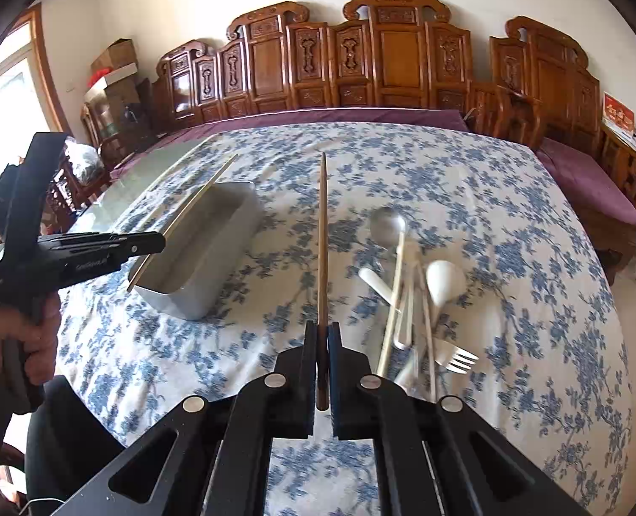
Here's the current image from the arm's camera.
**Work out whether the purple cushioned wooden bench seen at column 323, row 116 or the metal spoon seen at column 388, row 223 is the more distant one.**
The purple cushioned wooden bench is more distant.

**Work out whether the fork seen at column 456, row 358 or the tray seen at column 205, row 256 is the more distant one.**
The tray is more distant.

**Work out whether the point at column 516, row 136 or the point at column 411, row 262 is the more distant one.**
The point at column 516, row 136 is more distant.

**Work out whether the point at column 155, row 78 or the point at column 426, row 404 is the more distant one.**
The point at column 155, row 78 is more distant.

